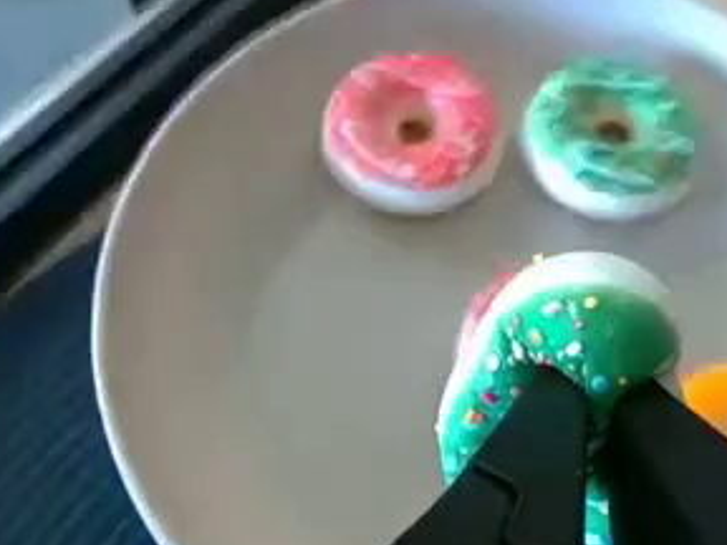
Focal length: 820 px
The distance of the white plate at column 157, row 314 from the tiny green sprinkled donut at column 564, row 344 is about five inches.
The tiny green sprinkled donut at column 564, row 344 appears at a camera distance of four inches.
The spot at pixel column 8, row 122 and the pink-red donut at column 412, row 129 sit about four inches from each other.
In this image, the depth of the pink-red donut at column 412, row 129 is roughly nine inches.
